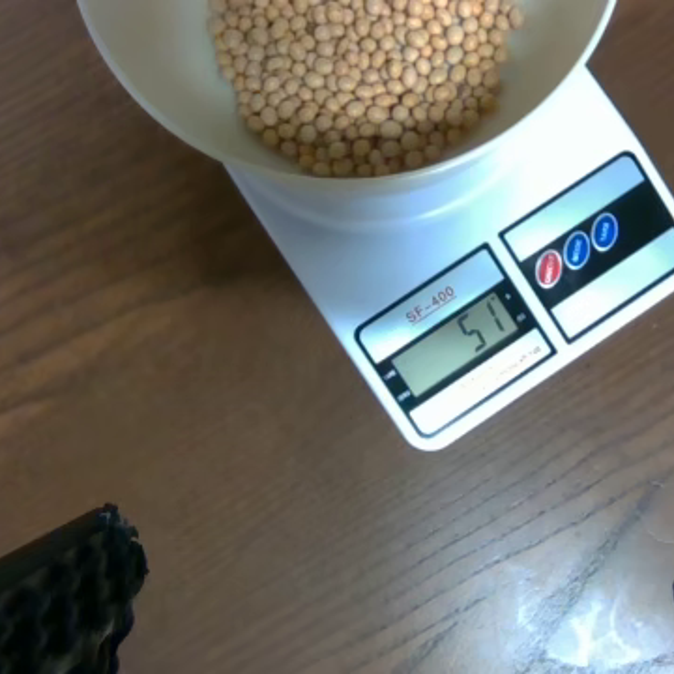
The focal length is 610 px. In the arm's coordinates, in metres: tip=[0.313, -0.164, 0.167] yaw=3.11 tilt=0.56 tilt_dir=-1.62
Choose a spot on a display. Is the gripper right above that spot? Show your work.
Display: at (478, 328)
Where the gripper would land: (407, 456)
Offset right in the picture ≈ 0.029 m
Offset up in the picture ≈ 0.055 m
Picture right, in the arm's axes = (cos(yaw), sin(yaw)) = (cos(3.11), sin(3.11)) = (-1.000, 0.032)
Picture up, in the arm's axes = (-sin(yaw), cos(yaw)) = (-0.032, -1.000)
Move = offset right × picture right + offset up × picture up = 0.029 × (-1.000, 0.032) + 0.055 × (-0.032, -1.000) = (-0.031, -0.054) m
Goal = tip + move = (0.313, -0.164) + (-0.031, -0.054) = (0.282, -0.218) m
Length of the move = √((-0.031)² + (-0.054)²) = 0.062 m
Lined up (within 0.02 m)? 0.062 ≥ 0.02, so no
